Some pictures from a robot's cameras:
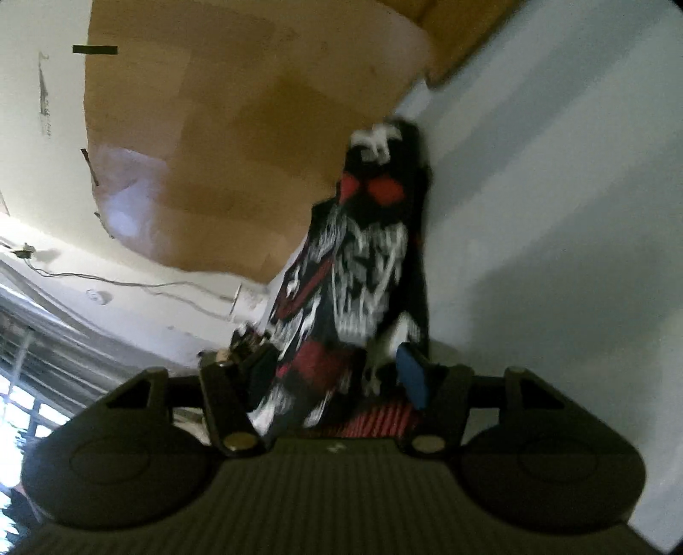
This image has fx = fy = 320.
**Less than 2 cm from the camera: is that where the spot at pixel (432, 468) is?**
Nope.

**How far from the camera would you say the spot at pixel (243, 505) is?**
3.9 cm.

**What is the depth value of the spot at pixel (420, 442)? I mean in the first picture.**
5.7 cm.

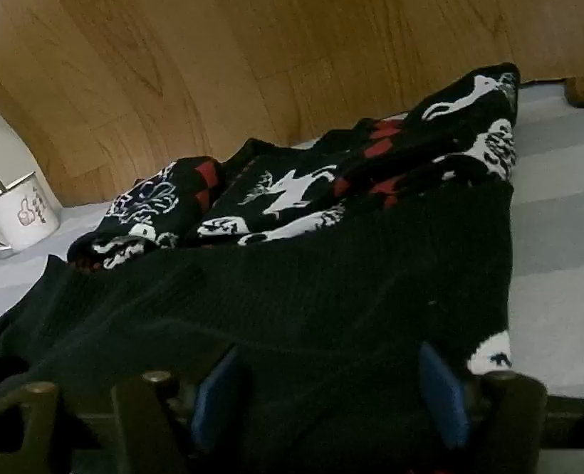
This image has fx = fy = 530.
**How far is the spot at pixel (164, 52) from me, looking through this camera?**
50.9 cm.

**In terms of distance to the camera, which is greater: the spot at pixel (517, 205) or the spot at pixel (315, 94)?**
The spot at pixel (315, 94).

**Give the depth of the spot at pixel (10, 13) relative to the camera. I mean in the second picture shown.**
54.1 cm.

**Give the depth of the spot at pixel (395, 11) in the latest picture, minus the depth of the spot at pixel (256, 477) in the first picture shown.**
36.6 cm.

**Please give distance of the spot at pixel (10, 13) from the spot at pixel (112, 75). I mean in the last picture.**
17.4 cm.

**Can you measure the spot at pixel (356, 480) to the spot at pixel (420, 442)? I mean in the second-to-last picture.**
1.8 cm.

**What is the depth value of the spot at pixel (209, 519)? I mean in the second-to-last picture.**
3.5 cm.

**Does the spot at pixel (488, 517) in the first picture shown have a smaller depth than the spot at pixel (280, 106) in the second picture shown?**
Yep.

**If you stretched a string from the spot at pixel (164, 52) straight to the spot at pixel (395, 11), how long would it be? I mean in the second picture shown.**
23.6 cm.

